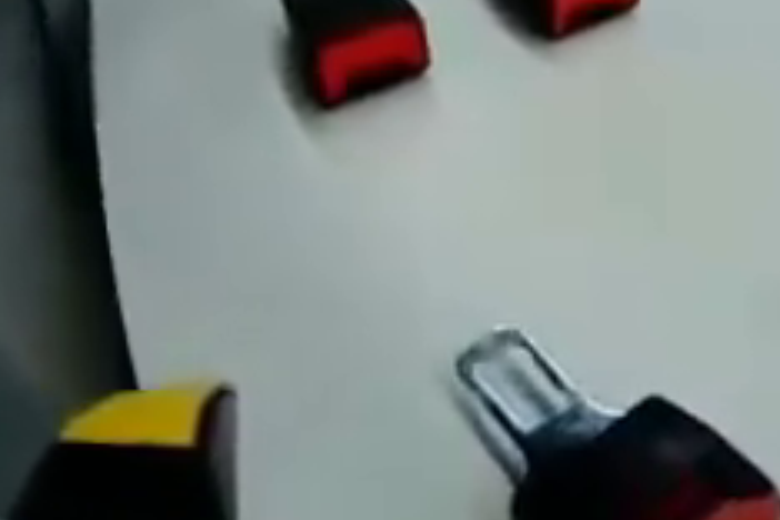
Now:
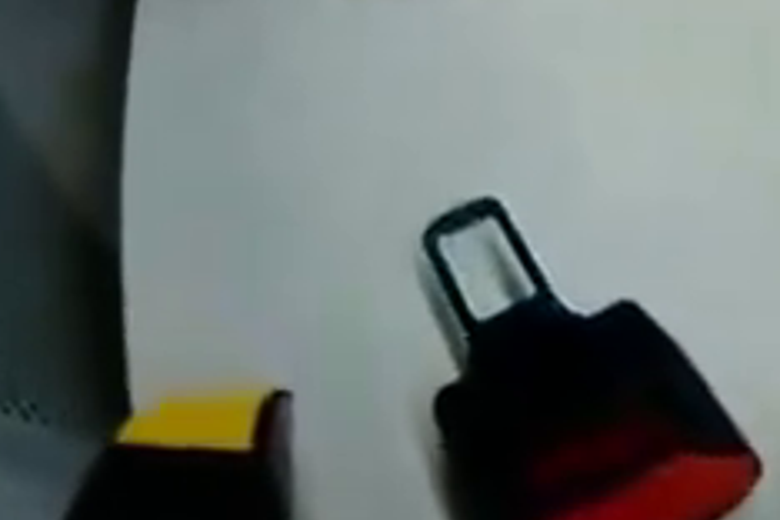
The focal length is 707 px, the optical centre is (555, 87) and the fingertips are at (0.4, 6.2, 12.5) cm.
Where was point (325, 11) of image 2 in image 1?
[300, 162]
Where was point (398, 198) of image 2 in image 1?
[412, 330]
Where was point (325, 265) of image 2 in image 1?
[363, 398]
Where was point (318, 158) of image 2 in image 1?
[329, 302]
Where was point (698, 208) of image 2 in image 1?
[679, 312]
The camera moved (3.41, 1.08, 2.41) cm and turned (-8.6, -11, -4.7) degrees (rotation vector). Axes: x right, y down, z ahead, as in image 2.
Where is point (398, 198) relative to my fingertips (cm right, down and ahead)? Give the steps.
Same point in image 1: (412, 330)
Lens distortion: large, but it mostly cancels out here
Corrected for the turn = (412, 330) rotated by (8.6, 11, 4.7) degrees = (538, 206)
Parallax in x = 538 − 398 = 140 px
Pixels from centre = 538 − 555 = -17 px
Depth = (focal length × move right − pixels from centre × move ahead) ÷ parallax = (707 × 3.41 − (-17) × 2.41) ÷ 140 = (2410.87 − (-40.97)) ÷ 140 = 2451.84 ÷ 140 = 17.5 cm
Right of the camera = (x − centre x) × depth ÷ focal length = (398 − 555) × 17.5 ÷ 707 = -3.9 cm
Down from the camera = (y − centre y) × depth ÷ focal length = (198 − 87) × 17.5 ÷ 707 = 2.7 cm
From the fingertips = (right, down, depth) − fingertips = (-3.9, 2.7, 17.5) − (0.4, 6.2, 12.5) = (-4.3, -3.5, 5.0) cm
Between the fingers? no
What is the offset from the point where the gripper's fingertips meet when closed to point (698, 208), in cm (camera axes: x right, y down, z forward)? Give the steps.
Same point in image 1: (679, 312)
Lens distortion: small
Corrected for the turn = (679, 312) rotated by (8.6, 11, 4.7) degrees = (803, 223)
Parallax in x = 803 − 698 = 105 px
Pixels from centre = 803 − 555 = 248 px
Depth = (focal length × move right − pixels from centre × move ahead) ÷ parallax = (707 × 3.41 − 248 × 2.41) ÷ 105 = (2410.87 − 597.68) ÷ 105 = 1813.19 ÷ 105 = 17.3 cm
Right of the camera = (x − centre x) × depth ÷ focal length = (698 − 555) × 17.3 ÷ 707 = 3.5 cm
Down from the camera = (y − centre y) × depth ÷ focal length = (208 − 87) × 17.3 ÷ 707 = 3.0 cm
From the fingertips = (right, down, depth) − fingertips = (3.5, 3.0, 17.3) − (0.4, 6.2, 12.5) = (3.1, -3.2, 4.8) cm
Between the fingers? no
